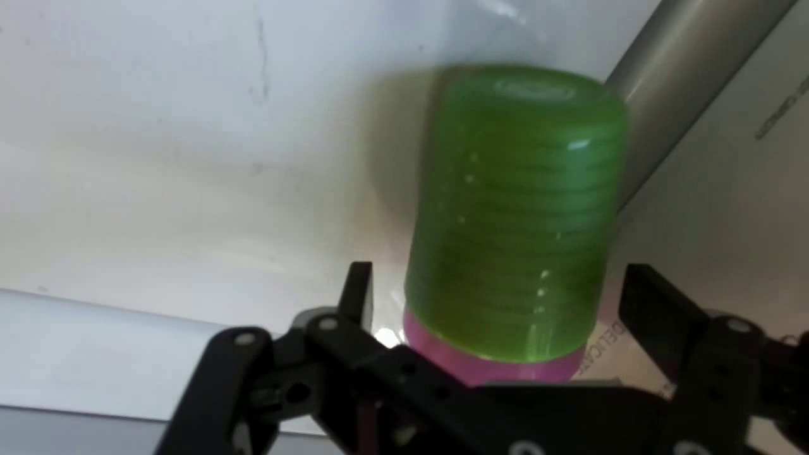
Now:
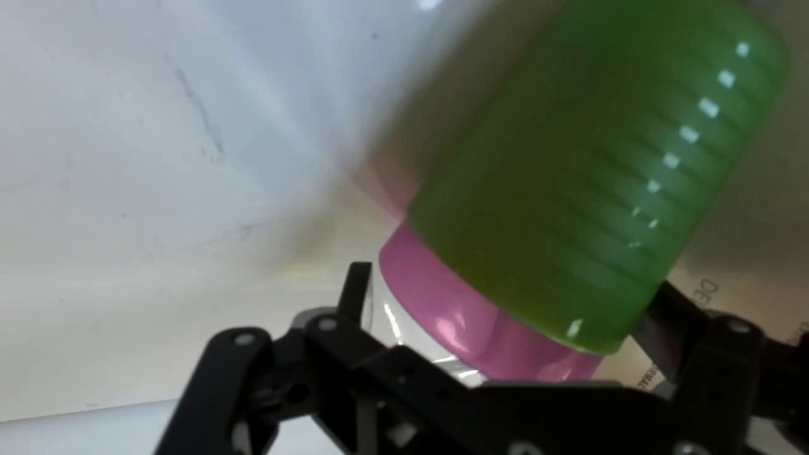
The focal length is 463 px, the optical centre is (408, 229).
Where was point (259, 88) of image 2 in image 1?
[316, 55]
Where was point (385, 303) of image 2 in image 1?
hidden
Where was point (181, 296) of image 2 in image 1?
[178, 209]
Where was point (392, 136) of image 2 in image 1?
[406, 131]
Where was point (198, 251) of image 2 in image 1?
[211, 174]
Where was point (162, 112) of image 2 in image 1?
[233, 47]
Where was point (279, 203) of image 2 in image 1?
[295, 156]
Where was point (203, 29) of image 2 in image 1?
out of view
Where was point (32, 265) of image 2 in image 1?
[63, 137]
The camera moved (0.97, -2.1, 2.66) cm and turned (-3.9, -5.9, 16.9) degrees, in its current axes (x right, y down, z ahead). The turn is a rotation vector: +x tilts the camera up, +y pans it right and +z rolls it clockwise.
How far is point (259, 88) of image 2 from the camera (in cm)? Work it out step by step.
Match in image 1: (316, 55)
Lens distortion: small
Without the rotation = (316, 55) rotated by (3.9, 5.9, -16.9) degrees = (311, 50)
Disparity in x = 311 - 259 = 52 px
Pixels from centre = 311 - 408 = -97 px
Depth = (focal length * move right - pixels from centre * move ahead) / disparity = (463 * 0.97 - (-97) * 2.66) / 52 = (449.11 - (-258.02)) / 52 = 707.13 / 52 = 13.6 cm
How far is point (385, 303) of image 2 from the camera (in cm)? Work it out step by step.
Match in image 1: hidden, so can't triangulate
Depth by eye ~ 20.4 cm
